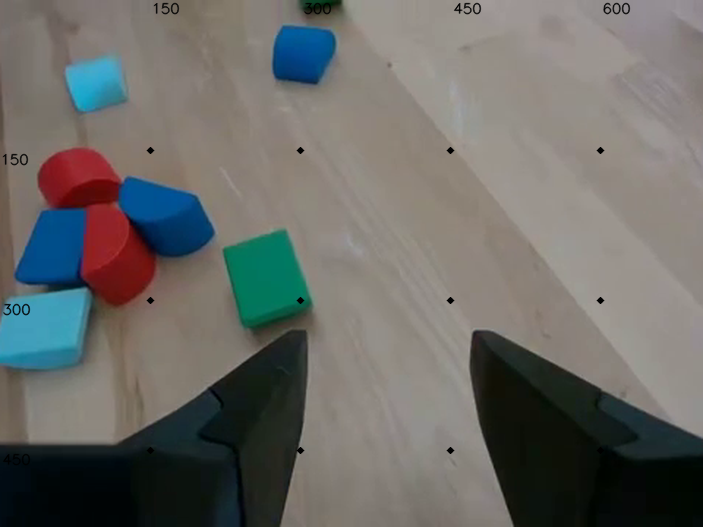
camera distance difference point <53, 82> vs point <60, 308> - 11.0 centimetres
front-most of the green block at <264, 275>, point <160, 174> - The green block at <264, 275>
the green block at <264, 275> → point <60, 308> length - 8.9 centimetres
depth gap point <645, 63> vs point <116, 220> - 8.1 centimetres
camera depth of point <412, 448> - 18.1 centimetres
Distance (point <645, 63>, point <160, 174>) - 29.4 centimetres
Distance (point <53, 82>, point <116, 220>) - 17.1 centimetres
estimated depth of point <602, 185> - 24.3 centimetres
